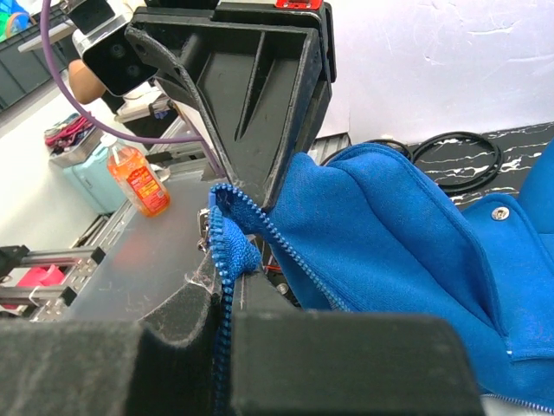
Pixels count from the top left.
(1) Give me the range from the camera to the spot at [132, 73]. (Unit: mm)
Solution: Roughly 232 millimetres.
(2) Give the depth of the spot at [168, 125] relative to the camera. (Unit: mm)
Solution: Roughly 1401 millimetres.
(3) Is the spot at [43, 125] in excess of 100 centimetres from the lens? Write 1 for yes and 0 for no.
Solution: 1
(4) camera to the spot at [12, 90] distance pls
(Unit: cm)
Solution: Roughly 216.2 centimetres.
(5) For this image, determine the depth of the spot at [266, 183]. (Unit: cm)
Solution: Roughly 15.4 centimetres.
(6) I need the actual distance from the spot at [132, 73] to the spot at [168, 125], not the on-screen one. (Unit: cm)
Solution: Roughly 123.4 centimetres.
